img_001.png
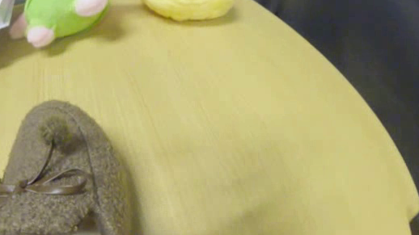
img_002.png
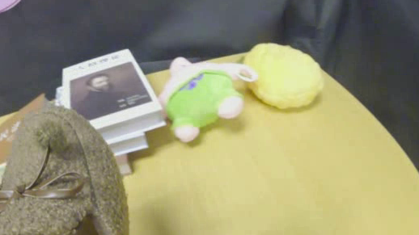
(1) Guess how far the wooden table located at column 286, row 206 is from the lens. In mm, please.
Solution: 399
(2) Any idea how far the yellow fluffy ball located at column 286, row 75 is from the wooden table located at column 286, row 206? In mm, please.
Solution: 290
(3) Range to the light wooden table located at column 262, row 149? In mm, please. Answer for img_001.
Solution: 291
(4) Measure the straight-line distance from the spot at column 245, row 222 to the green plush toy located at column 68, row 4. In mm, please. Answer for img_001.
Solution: 371
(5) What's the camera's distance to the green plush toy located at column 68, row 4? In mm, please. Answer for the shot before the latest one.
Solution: 296
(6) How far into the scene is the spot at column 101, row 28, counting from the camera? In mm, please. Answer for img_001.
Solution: 388
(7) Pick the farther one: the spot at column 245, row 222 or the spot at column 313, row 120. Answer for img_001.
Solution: spot at column 313, row 120
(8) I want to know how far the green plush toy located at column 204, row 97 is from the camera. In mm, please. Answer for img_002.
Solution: 460
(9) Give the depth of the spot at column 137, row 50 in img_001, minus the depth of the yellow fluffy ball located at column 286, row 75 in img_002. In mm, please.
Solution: -169
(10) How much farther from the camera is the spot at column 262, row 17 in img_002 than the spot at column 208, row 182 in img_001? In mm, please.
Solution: 549
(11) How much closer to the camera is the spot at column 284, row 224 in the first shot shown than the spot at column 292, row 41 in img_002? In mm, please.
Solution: 629
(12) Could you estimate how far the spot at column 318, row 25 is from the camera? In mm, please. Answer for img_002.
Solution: 841
